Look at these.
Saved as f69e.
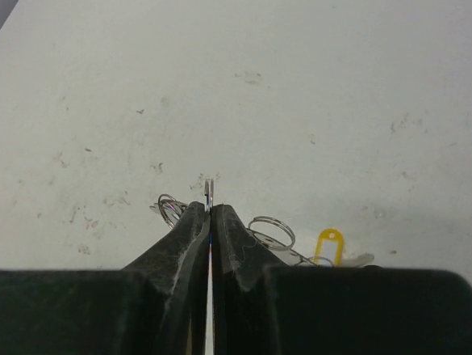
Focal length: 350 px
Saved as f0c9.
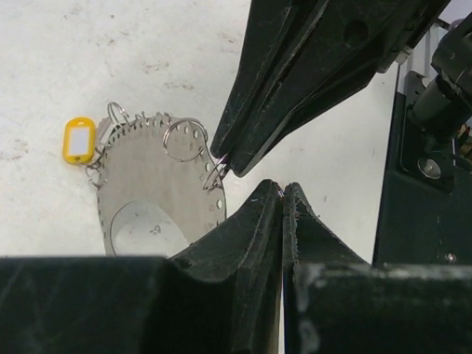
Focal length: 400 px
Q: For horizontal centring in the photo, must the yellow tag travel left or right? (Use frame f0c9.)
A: Right.
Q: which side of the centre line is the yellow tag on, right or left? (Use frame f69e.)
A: Right.
